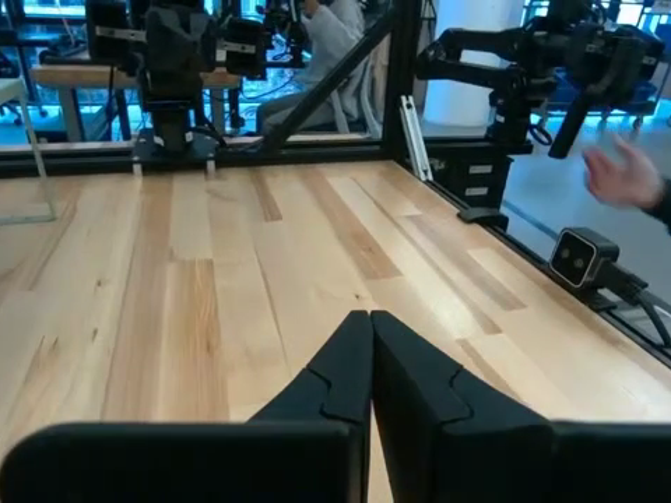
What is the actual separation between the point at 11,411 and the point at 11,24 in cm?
471.9

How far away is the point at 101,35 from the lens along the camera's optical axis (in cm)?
48.0

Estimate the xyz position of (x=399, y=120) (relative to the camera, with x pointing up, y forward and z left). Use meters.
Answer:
(0.221, 0.768, -0.107)

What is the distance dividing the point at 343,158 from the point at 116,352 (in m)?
0.534

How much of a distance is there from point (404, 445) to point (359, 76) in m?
2.453

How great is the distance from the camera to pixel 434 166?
2.698ft

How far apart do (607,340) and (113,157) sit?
690 mm

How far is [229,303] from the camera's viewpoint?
1.298 feet

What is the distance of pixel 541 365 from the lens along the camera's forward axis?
34.2 centimetres

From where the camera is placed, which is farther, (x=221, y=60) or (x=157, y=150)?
(x=157, y=150)

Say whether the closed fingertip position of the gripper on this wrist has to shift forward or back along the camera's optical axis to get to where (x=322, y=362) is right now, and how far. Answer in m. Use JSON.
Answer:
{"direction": "back", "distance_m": 0.033}

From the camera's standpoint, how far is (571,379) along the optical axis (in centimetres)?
32.9

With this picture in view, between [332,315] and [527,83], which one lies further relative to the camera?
[527,83]

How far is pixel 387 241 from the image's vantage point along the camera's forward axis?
51.8 cm

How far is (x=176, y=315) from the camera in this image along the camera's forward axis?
1.240 feet

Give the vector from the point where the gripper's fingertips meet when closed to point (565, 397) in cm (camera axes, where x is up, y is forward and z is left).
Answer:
(-8.1, 20.4, -15.1)

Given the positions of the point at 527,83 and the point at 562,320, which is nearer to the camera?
the point at 562,320

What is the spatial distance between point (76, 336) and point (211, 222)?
22.5cm

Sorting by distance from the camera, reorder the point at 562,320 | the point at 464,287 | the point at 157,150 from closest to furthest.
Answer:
the point at 562,320 → the point at 464,287 → the point at 157,150

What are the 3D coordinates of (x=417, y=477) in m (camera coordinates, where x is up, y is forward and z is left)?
(-0.035, 0.069, -0.013)

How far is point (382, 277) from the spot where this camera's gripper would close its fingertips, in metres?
0.340

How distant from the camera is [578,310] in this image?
1.338 feet

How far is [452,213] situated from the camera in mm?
598

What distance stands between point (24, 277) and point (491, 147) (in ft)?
2.451

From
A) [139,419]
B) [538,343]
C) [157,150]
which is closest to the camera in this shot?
[139,419]

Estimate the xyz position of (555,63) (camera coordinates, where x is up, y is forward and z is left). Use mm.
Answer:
(326, 786, -382)

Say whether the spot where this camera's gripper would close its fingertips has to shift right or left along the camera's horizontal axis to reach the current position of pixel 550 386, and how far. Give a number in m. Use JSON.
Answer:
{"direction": "right", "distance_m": 0.145}
